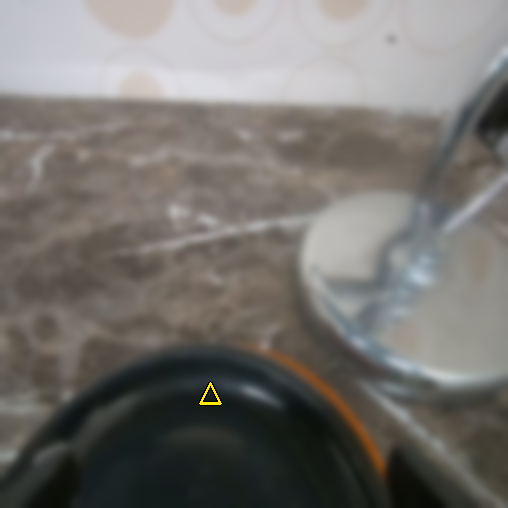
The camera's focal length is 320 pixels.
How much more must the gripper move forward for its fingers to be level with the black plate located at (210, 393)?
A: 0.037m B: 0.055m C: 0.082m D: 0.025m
B: 0.055m

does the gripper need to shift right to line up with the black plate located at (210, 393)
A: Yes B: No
B: No

